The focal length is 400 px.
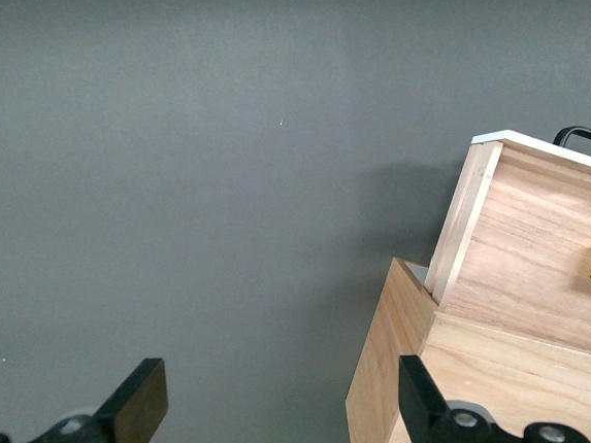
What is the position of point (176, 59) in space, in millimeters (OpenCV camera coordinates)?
(-160, -219, 548)

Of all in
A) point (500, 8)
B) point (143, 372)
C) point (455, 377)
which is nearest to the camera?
point (143, 372)

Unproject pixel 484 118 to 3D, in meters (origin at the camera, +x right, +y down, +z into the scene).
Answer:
(0.262, -0.142, 0.546)

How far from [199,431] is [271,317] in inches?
9.60

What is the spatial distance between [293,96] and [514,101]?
0.995 ft

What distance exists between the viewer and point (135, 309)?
62.6 cm

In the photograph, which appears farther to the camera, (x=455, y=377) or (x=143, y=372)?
(x=455, y=377)

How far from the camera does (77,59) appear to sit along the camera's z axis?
21.80 inches

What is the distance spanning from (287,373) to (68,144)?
1.555ft

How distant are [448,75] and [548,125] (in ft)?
0.518

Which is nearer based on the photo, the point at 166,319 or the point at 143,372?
the point at 143,372

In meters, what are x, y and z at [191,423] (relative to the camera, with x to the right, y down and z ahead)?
(-0.175, 0.340, 0.664)

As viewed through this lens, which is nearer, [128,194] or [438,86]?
[438,86]

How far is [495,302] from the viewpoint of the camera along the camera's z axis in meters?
0.472

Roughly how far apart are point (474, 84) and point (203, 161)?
0.389 m

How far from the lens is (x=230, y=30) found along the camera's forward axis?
53.8 centimetres

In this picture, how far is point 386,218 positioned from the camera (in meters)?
0.581

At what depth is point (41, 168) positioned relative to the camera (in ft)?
1.924

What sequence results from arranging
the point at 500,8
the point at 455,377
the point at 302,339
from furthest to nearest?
the point at 302,339 → the point at 500,8 → the point at 455,377

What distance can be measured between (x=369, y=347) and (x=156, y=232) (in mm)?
361

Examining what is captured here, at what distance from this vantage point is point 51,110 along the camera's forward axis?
1.867 ft

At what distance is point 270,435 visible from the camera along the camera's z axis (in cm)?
66.3

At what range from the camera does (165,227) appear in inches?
23.49
